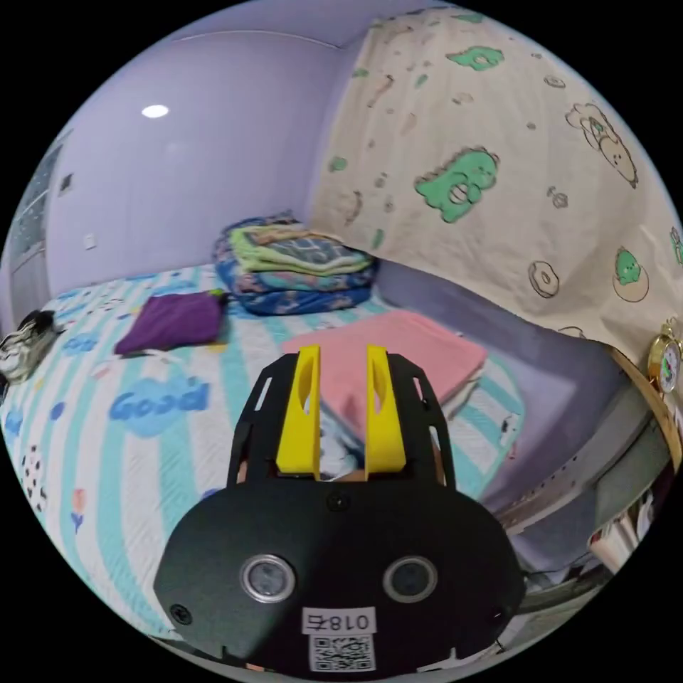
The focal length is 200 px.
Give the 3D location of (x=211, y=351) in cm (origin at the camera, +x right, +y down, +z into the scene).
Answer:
(-29.2, 0.8, 38.7)

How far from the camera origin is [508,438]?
0.964 ft

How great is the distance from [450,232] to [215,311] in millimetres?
596

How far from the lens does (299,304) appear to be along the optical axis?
1.944 feet

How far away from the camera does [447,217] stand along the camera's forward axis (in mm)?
379

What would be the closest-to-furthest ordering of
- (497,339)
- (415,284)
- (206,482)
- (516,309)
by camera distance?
(206,482)
(516,309)
(497,339)
(415,284)

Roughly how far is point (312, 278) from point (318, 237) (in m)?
0.28

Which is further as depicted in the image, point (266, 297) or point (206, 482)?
point (266, 297)

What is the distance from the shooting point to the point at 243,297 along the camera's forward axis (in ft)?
1.66

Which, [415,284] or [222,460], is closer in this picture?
[222,460]

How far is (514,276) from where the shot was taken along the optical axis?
1.029ft

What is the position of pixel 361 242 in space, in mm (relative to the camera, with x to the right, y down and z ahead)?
(60, -364, 641)

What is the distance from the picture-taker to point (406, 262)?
19.58 inches

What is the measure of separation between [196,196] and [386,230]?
1107 millimetres

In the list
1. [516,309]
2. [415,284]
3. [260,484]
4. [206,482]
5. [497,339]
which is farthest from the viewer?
[415,284]

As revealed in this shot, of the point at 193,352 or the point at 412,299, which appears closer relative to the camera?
the point at 193,352

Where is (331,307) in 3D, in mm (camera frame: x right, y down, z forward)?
(-42, -134, 660)

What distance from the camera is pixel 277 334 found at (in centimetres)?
49.9

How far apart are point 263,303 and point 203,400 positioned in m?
0.33

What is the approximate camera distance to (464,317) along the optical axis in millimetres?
526

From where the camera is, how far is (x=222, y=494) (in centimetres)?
4.3

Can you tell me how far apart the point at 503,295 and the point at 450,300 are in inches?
8.06

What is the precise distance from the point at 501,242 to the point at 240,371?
1.982ft
